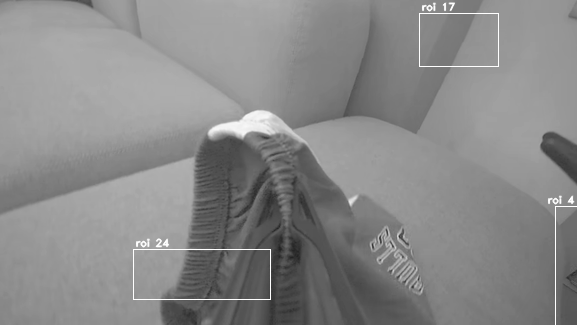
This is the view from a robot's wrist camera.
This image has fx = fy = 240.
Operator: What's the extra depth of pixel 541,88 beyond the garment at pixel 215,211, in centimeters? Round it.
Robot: 52 centimeters
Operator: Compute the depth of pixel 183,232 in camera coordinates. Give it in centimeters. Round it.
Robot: 25 centimeters
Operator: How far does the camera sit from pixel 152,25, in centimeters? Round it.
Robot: 106 centimeters
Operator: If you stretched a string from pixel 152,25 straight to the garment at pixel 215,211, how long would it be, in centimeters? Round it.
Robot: 126 centimeters
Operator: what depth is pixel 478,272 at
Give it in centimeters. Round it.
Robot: 28 centimeters
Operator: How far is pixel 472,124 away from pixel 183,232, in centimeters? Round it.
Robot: 92 centimeters
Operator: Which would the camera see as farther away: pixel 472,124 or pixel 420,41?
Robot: Pixel 472,124
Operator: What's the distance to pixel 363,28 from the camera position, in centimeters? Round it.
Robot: 65 centimeters
